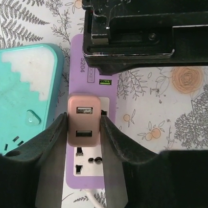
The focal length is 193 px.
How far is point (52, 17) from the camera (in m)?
0.213
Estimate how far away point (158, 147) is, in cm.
23.7
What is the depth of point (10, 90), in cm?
17.6
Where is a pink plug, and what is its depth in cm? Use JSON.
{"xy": [83, 109], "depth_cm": 14.5}
